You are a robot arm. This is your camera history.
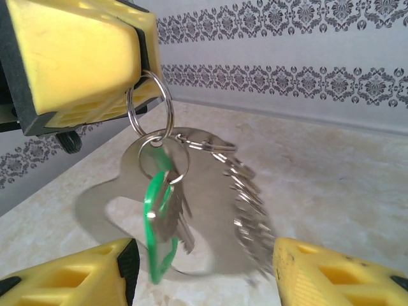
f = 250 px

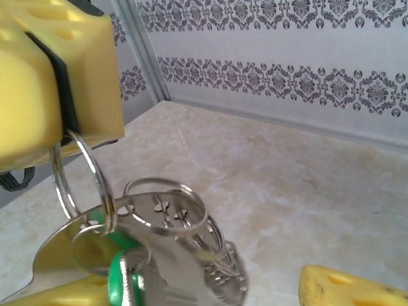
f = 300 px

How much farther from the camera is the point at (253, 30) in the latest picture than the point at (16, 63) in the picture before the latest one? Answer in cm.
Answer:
47 centimetres
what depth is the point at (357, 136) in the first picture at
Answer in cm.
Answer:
about 45 centimetres
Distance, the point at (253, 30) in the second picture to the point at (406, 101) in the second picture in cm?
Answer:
about 28 centimetres
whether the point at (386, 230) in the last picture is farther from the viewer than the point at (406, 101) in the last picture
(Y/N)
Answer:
N
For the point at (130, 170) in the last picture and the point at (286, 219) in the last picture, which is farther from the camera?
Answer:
the point at (130, 170) in the last picture
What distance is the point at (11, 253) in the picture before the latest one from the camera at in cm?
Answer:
about 48 centimetres
